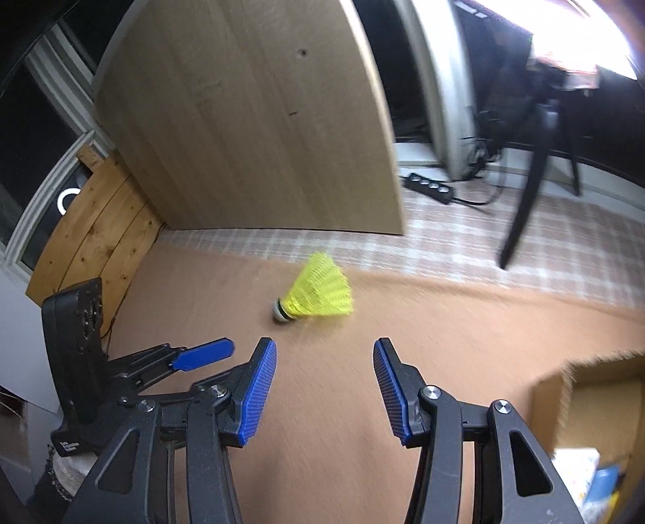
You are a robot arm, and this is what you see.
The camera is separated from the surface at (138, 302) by 45 centimetres.
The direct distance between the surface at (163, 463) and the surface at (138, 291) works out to 58 centimetres.
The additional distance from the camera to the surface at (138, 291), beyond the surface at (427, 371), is 29 centimetres.
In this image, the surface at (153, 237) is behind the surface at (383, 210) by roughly 31 centimetres.
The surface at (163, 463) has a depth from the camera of 5 centimetres.
